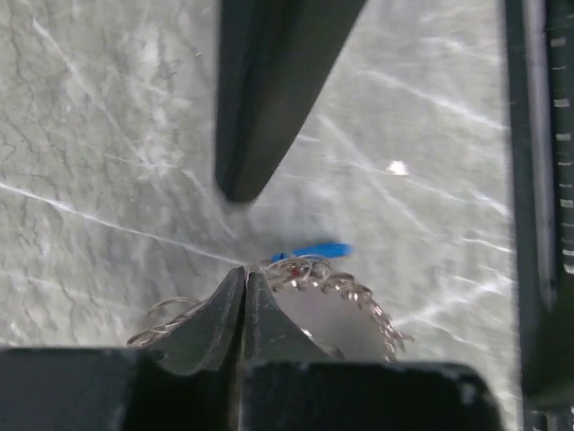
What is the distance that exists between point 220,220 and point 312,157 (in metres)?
0.06

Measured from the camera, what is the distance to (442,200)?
0.25m

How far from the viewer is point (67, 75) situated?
0.689 feet

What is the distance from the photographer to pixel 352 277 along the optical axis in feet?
0.77

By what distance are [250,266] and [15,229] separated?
4.81 inches

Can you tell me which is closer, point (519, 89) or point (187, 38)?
point (187, 38)

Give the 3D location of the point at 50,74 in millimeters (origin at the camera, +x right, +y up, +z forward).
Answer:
(-122, 72, 208)

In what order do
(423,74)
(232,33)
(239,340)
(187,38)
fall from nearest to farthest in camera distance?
(232,33) → (239,340) → (187,38) → (423,74)

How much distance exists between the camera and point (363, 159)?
9.49 inches

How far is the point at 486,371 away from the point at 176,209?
0.686ft

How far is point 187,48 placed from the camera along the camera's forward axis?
0.22 meters

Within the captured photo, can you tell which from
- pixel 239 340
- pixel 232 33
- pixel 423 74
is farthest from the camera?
pixel 423 74

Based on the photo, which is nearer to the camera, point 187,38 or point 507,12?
point 187,38

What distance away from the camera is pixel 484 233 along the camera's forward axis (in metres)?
0.26

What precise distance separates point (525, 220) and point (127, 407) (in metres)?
0.28

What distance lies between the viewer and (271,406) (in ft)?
0.10

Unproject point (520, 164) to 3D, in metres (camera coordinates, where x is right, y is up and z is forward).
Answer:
(0.144, 0.031, 0.264)

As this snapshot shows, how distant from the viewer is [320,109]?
23.7cm

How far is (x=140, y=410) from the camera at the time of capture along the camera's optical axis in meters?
0.04

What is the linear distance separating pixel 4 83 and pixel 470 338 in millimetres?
295

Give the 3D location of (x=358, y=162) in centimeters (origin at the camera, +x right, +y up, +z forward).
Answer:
(4.0, 3.0, 24.0)

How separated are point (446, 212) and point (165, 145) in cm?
16.6

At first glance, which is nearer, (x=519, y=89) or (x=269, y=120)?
(x=269, y=120)
